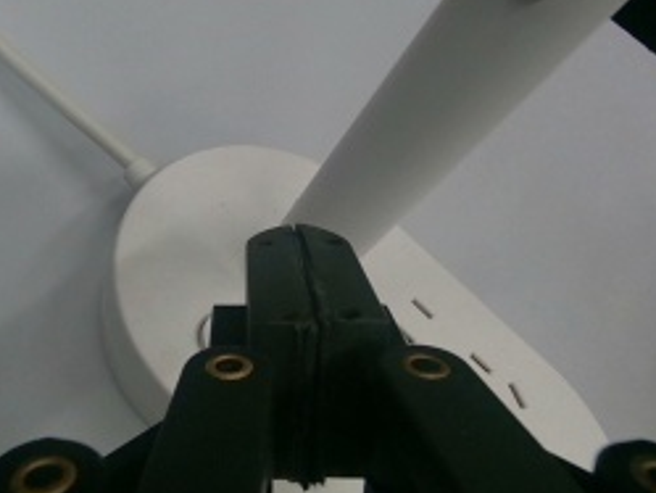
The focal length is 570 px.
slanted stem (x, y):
(x=433, y=90)
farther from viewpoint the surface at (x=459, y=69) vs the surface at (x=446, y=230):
The surface at (x=446, y=230).
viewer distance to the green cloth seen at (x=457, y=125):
Not in the image.
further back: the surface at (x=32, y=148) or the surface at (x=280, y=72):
The surface at (x=280, y=72).
